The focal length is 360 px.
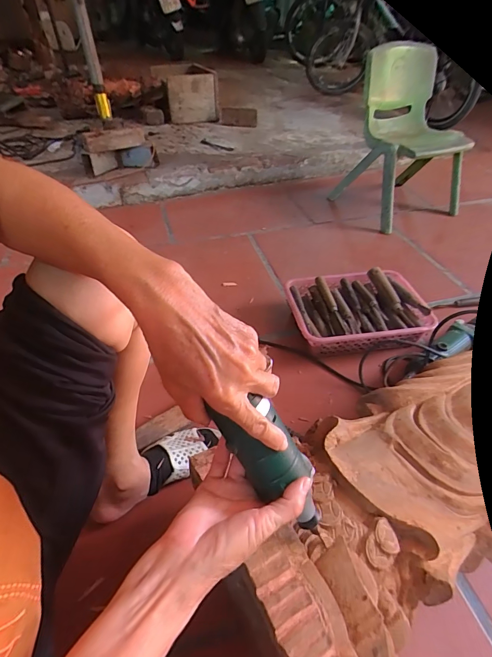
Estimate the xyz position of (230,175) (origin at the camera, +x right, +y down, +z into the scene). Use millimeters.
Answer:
(-66, -638, 1512)

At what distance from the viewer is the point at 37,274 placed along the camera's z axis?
13.85 inches

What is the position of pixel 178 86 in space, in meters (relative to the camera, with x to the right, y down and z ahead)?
(-0.374, -1.346, 2.018)

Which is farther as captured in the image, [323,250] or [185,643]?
[323,250]

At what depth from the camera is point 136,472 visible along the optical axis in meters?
0.553

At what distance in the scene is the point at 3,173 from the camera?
316mm

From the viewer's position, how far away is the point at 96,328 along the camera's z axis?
1.183ft

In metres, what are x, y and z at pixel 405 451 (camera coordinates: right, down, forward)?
(0.209, 0.160, 0.474)

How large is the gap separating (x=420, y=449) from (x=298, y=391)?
0.327 m

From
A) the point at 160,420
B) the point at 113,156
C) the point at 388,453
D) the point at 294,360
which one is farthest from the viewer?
the point at 113,156

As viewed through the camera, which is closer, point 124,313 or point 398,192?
point 124,313

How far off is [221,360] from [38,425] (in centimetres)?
21.3

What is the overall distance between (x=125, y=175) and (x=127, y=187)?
12.0cm

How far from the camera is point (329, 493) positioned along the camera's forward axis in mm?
425

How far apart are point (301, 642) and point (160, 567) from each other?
14.3 cm

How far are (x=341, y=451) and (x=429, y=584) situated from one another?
15.9cm

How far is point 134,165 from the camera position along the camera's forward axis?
153.0 cm

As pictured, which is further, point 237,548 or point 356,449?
point 356,449

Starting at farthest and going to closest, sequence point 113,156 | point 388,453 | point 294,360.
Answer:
point 113,156 → point 294,360 → point 388,453

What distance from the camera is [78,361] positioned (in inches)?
13.91

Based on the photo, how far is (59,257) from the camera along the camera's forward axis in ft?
1.001

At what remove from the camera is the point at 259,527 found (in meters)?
0.296

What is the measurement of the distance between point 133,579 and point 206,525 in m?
0.065
